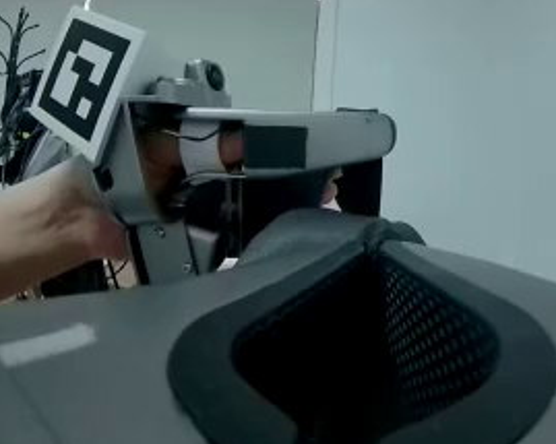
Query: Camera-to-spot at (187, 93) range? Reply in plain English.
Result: That's 0.16 m.
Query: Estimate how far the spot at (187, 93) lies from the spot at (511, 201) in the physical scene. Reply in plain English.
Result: 1.81 m or so.
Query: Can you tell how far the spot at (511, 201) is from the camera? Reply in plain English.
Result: 1.43 m or so.
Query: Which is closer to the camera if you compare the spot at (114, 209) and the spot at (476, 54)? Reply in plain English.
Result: Going with the spot at (114, 209).
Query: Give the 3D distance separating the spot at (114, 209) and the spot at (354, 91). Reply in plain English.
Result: About 1.66 m apart.
